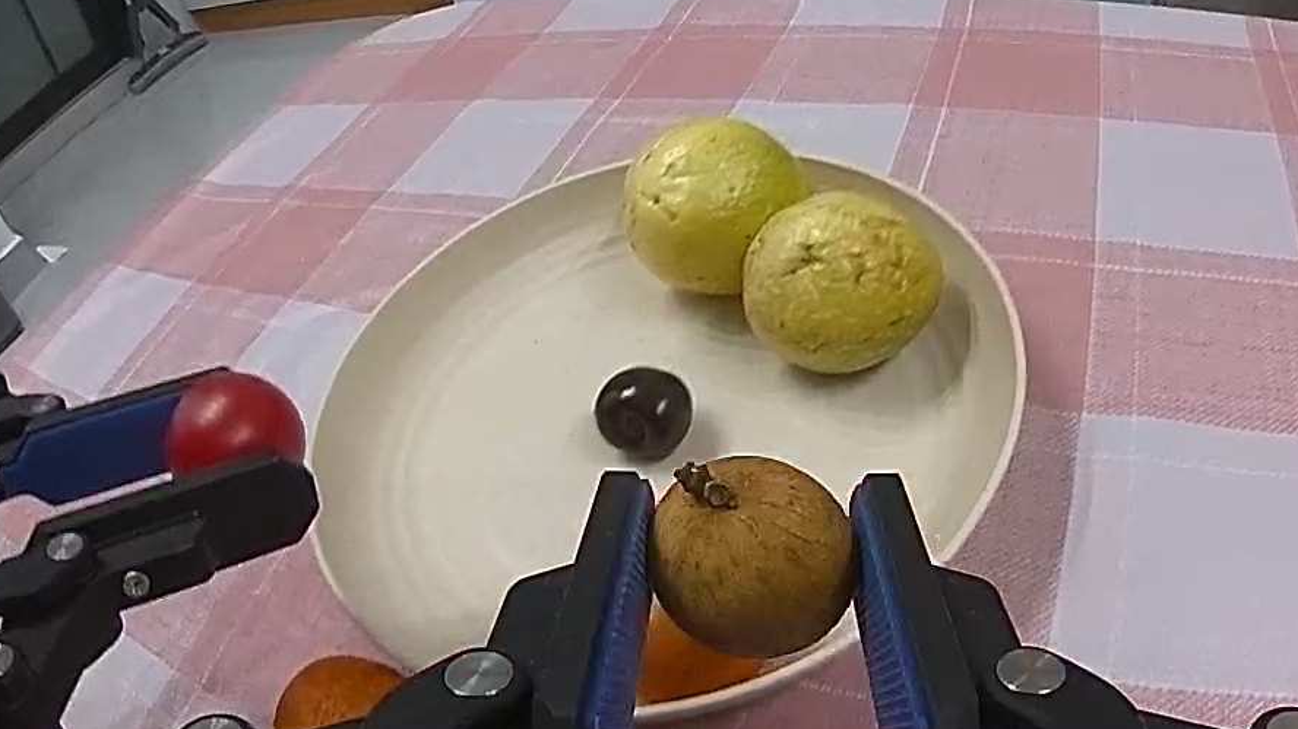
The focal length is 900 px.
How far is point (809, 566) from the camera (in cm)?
10.5
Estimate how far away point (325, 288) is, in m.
0.334
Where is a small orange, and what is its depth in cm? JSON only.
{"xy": [336, 690], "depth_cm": 16.3}
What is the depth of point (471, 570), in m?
0.220
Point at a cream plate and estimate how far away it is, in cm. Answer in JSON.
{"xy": [458, 459], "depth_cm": 25.0}
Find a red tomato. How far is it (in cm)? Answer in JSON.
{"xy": [231, 412], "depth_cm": 14.8}
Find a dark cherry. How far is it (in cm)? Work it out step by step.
Position in the image: (645, 406)
Edges: (595, 413), (692, 413)
Apparent size = 692 − 595 = 97 px
Real size ≈ 2.5 cm
Distance = focal length × real size / apparent size = 900 × 2.5 / 97 = 23.2 cm
